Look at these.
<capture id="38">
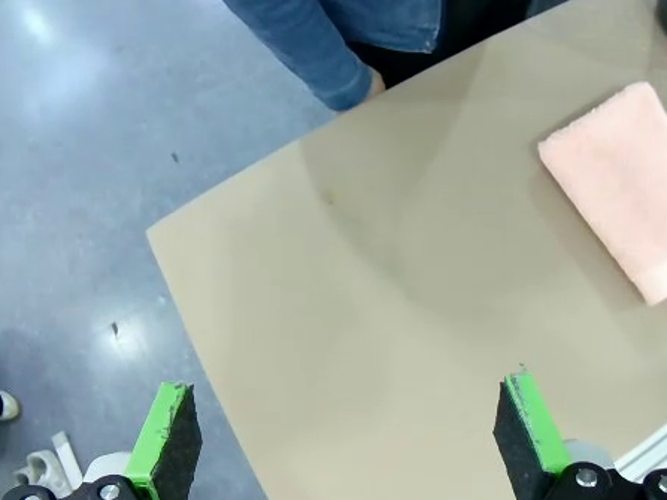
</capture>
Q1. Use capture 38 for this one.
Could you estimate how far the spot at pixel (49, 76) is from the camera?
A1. By my estimate, the spot at pixel (49, 76) is 2067 mm from the camera.

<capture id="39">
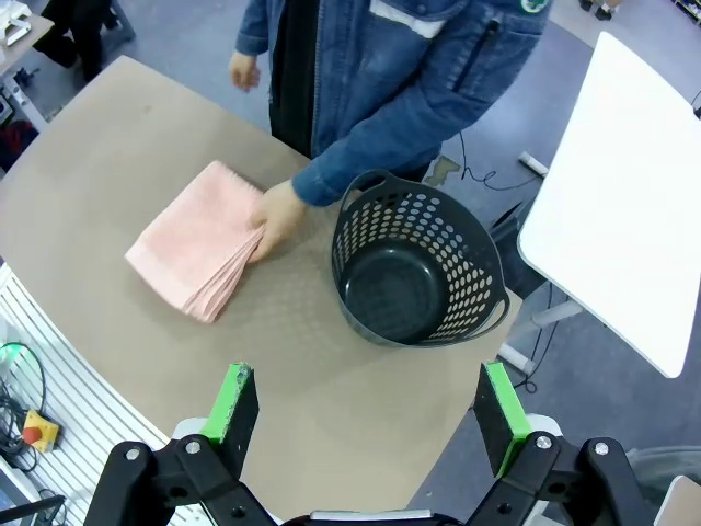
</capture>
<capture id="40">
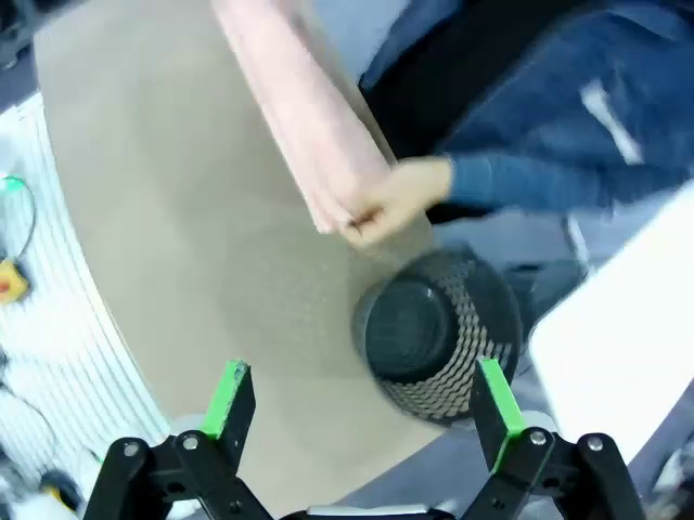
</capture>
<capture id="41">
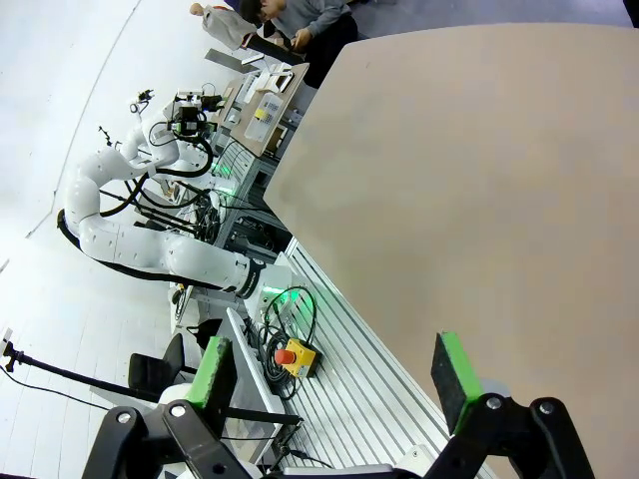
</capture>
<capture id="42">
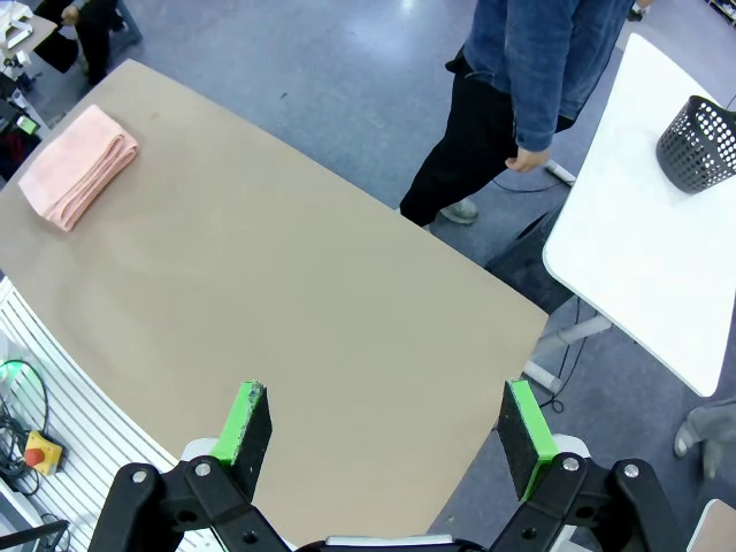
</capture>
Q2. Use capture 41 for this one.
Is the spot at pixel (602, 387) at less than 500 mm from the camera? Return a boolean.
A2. true

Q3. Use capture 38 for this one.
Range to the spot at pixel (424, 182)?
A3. The spot at pixel (424, 182) is at a depth of 719 mm.

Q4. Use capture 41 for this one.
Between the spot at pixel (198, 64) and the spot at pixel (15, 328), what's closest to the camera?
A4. In the depth comparison of the spot at pixel (198, 64) and the spot at pixel (15, 328), the closer one is the spot at pixel (15, 328).

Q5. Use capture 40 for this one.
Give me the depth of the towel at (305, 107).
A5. The picture puts the towel at (305, 107) at a depth of 445 mm.

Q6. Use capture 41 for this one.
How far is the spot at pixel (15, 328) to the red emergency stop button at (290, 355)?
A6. The 3D distance between the spot at pixel (15, 328) and the red emergency stop button at (290, 355) comes to 3016 mm.

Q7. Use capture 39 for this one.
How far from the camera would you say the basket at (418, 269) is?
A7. By my estimate, the basket at (418, 269) is 746 mm from the camera.

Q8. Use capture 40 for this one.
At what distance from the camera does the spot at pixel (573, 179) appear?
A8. The depth of the spot at pixel (573, 179) is 514 mm.

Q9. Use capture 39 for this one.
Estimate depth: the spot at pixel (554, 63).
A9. Relative to the camera, the spot at pixel (554, 63) sits at a depth of 2295 mm.

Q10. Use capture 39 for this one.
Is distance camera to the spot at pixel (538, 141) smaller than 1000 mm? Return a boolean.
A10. false

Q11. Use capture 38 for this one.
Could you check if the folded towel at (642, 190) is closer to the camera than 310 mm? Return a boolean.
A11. false

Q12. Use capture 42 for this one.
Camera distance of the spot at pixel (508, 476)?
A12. The spot at pixel (508, 476) sits 1513 mm from the camera.

